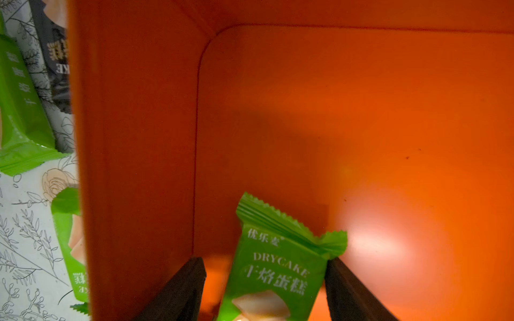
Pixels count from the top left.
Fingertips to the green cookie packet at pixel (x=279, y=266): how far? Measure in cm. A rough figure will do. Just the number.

2

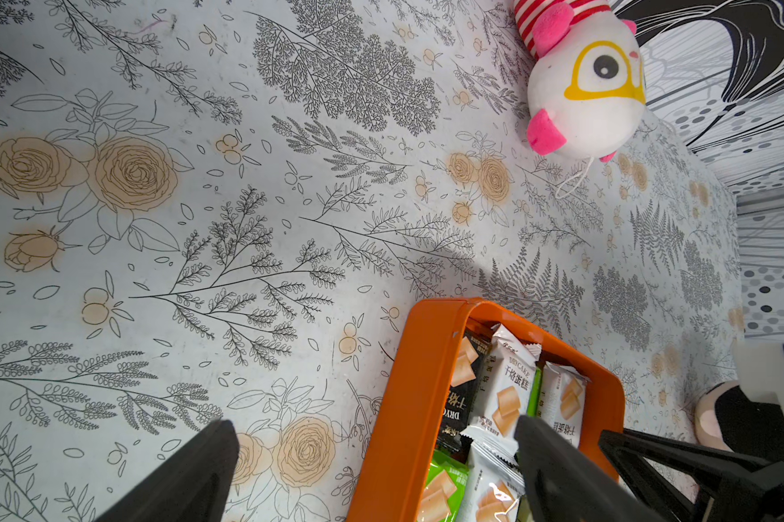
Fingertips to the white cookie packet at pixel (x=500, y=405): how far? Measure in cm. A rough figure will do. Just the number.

16

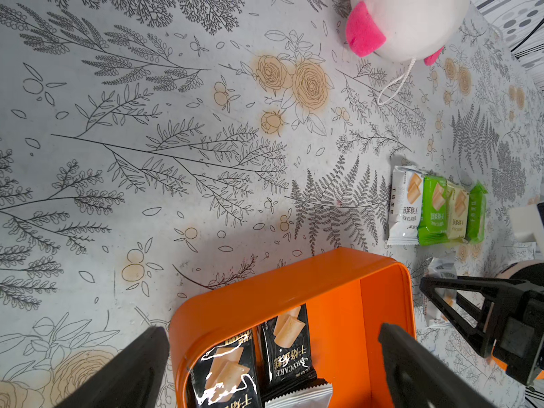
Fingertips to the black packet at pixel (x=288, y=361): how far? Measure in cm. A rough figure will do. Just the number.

11

